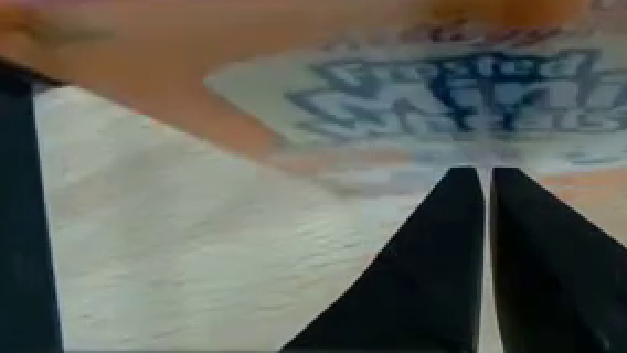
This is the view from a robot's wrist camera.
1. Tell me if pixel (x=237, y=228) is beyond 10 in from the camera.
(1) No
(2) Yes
1
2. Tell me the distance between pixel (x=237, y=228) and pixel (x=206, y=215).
0.3 in
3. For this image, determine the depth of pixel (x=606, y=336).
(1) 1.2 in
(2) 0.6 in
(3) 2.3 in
3
